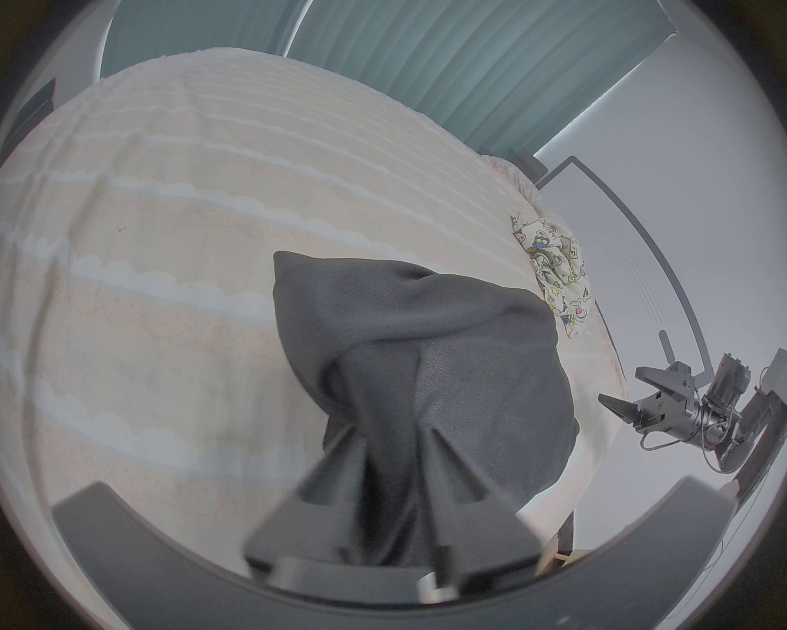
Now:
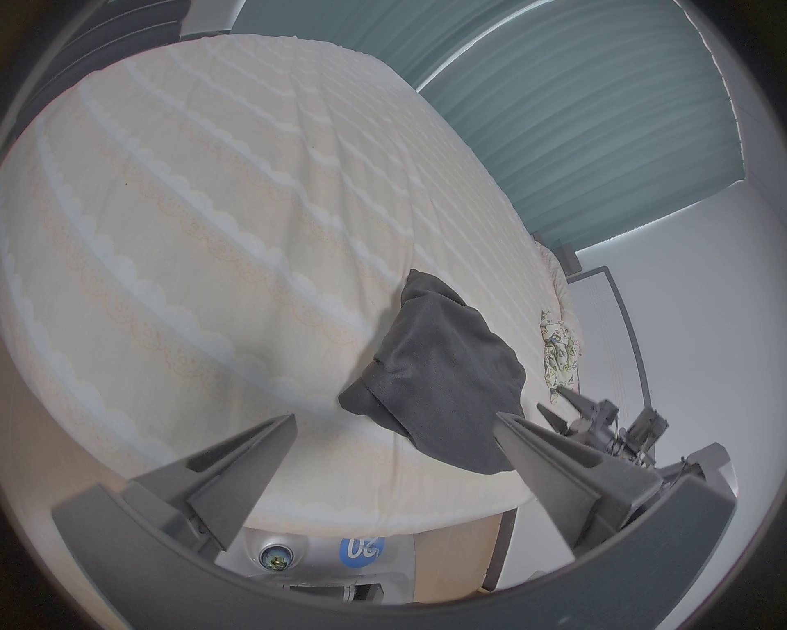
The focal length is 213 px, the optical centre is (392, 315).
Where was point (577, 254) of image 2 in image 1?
[536, 156]
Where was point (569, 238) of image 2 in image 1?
[521, 143]
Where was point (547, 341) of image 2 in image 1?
[532, 250]
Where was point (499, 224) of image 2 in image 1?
[401, 127]
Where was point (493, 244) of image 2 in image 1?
[377, 138]
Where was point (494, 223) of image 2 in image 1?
[387, 124]
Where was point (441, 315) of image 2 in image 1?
moved
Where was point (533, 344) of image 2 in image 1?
[506, 258]
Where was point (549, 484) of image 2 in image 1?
on the gripper
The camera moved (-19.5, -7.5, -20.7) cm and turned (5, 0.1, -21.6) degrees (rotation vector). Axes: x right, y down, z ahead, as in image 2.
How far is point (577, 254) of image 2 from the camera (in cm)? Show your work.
Match in image 1: (536, 156)
Lens distortion: too large to triangulate
Estimated depth ≈ 151.1 cm
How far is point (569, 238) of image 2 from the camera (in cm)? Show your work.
Match in image 1: (521, 143)
Lens distortion: too large to triangulate
Estimated depth ≈ 151.3 cm
